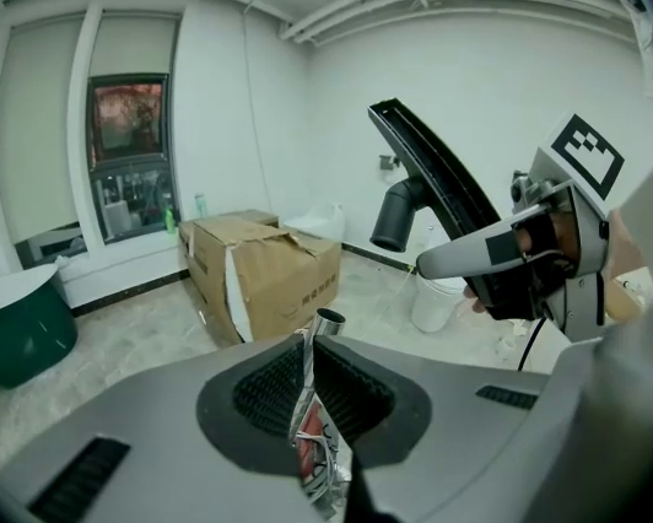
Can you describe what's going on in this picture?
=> A gripper camera looks out over a pale-walled room with a window on the left and containers on the floor. A shiny metal tube sits near the gripper's jaws, and on the right a second device is next to a long black part with a short round pipe. A person's hand is partly visible behind that device.
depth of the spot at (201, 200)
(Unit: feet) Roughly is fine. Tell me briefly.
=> I'd say 4 ft.
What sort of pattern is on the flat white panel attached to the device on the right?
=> It has a black and white square marker pattern, like a blocky code.
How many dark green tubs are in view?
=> There is one dark green tub, at the left edge.
